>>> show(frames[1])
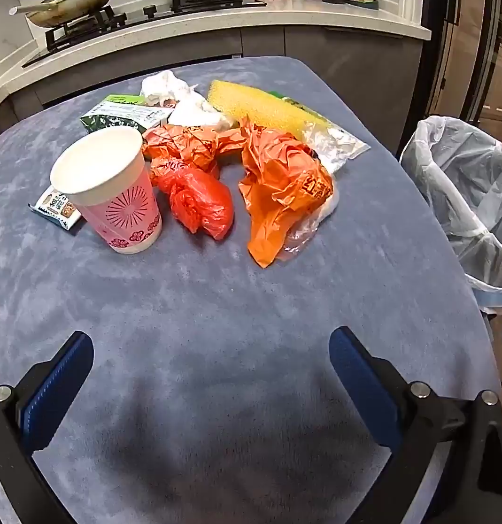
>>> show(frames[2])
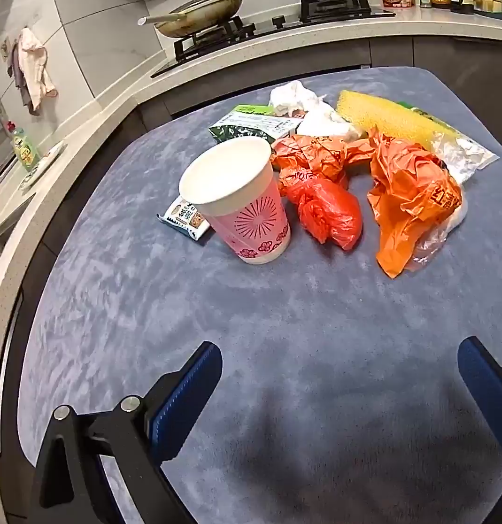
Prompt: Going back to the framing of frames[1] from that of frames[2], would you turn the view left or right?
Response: right

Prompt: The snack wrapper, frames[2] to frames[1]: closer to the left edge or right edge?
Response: left edge

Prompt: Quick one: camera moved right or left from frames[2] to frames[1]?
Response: right

